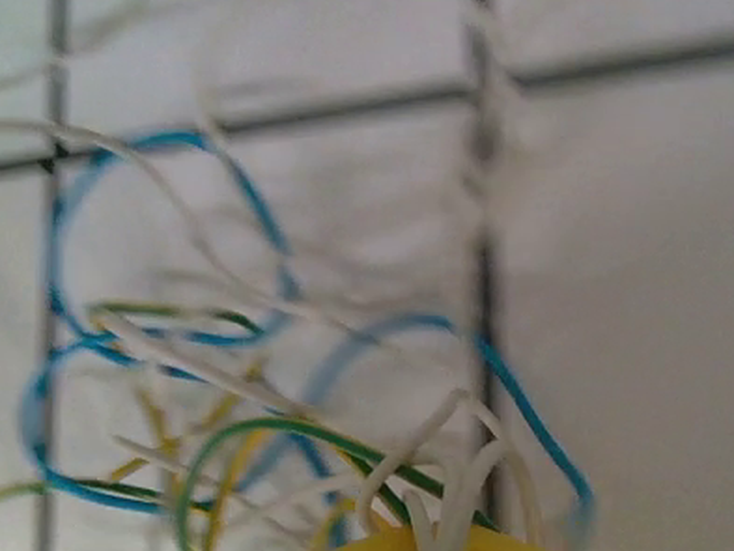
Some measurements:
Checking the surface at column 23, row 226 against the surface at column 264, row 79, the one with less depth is the surface at column 264, row 79.
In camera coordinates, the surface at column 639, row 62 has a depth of 11.3 centimeters.
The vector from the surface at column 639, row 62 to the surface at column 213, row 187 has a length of 8.2 centimeters.
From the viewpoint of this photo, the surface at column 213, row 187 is 14.8 centimeters away.
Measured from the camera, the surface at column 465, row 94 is 12.6 centimeters away.
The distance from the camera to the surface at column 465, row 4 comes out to 12.8 centimeters.
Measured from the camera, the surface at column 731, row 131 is 10.6 centimeters away.
